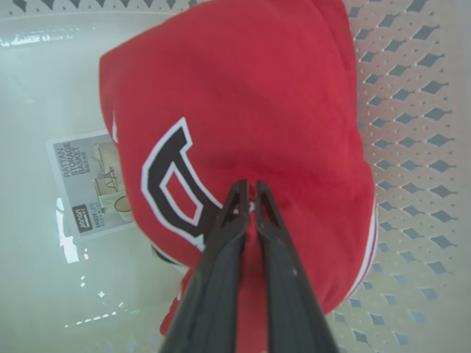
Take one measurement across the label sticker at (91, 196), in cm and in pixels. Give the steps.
Real span: about 6.1 cm
Endpoints: (78, 137), (100, 232)
Span in the image = sqrt((100 - 78)^2 + (232 - 137)^2) = 98 px
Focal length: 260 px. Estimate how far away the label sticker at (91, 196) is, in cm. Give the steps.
Depth = focal length * real span / span in the image = 260 * 6.1 / 98 = 16.2 cm
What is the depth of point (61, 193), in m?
0.152
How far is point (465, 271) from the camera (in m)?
0.110
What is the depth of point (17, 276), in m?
0.144
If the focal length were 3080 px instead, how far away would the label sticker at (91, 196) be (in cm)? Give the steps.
Depth = focal length * real span / span in the image = 3080 * 6.1 / 98 = 191.7 cm
